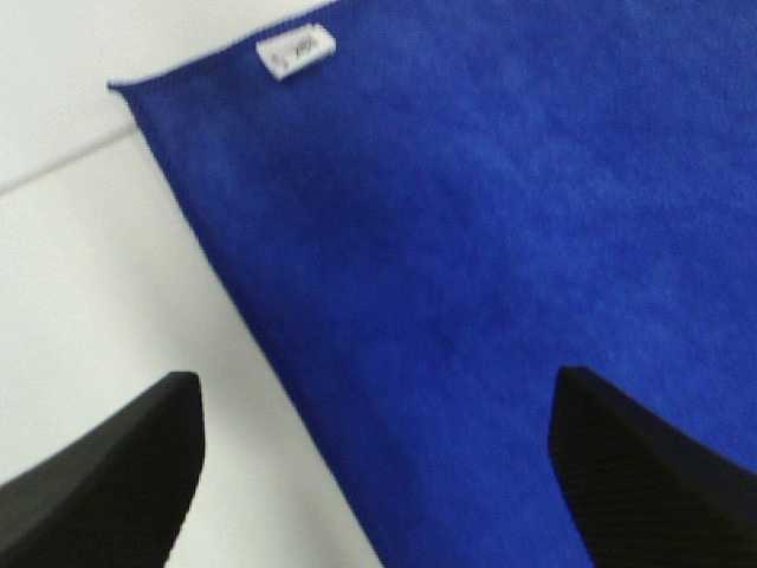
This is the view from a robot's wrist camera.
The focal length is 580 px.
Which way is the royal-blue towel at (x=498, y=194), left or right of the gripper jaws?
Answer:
Right
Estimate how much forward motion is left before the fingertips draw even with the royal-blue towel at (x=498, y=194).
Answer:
~0.136 m
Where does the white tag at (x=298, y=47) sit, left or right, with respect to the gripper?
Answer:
Left
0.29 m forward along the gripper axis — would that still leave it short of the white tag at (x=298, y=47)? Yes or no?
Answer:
No
